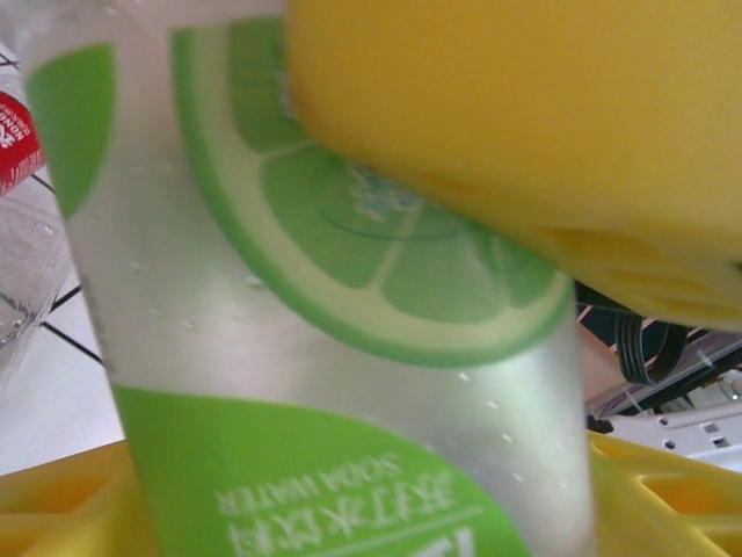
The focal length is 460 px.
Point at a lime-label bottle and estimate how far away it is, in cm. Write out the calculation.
Pixel: (348, 349)
Edge pixels: (87, 302), (539, 259)
Size in the image = sqrt((539 - 87)^2 + (302 - 259)^2) = 454 px
Actual size ≈ 5.1 cm
Distance from the camera = focal length * actual size / size in the image = 460 * 5.1 / 454 = 5.2 cm
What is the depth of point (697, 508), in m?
0.070
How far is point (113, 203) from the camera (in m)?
0.046
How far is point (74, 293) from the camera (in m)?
0.313
